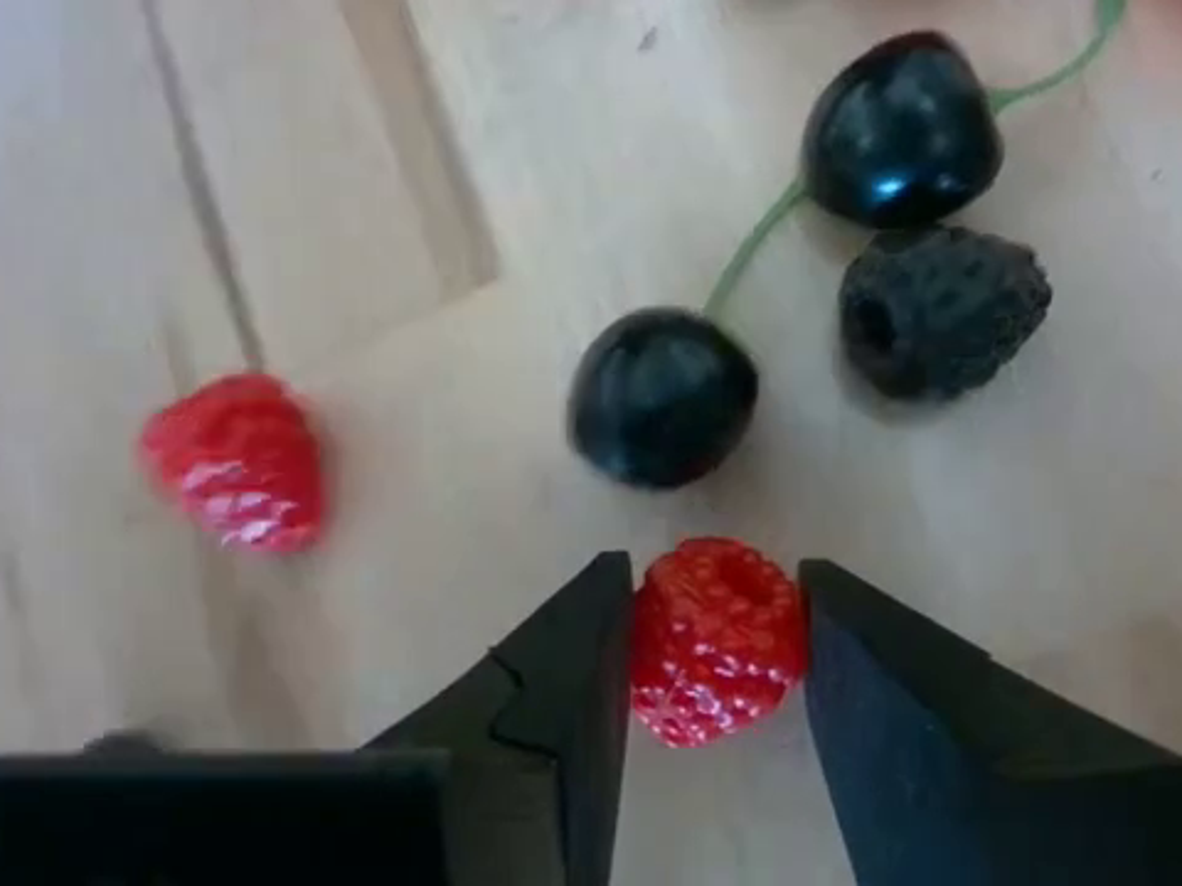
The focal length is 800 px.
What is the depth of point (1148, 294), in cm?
10.9
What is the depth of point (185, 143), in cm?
13.7
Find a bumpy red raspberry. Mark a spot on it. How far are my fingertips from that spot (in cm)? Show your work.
Where the fingertips would meet: at (716, 590), depth ≈ 11.0 cm
Bumpy red raspberry: at (715, 641), depth ≈ 9.3 cm
Ahead = object depth - fingertip depth = 9.3 - 11.0 = -1.7 cm
Right of the fingertips ≈ -0.2 cm
Down from the fingertips ≈ 0.3 cm
Total distance = sqrt(ahead^2 + right^2 + down^2) = sqrt((-1.7)^2 + (-0.2)^2 + 0.3^2) = 1.7 cm
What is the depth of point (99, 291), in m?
0.137
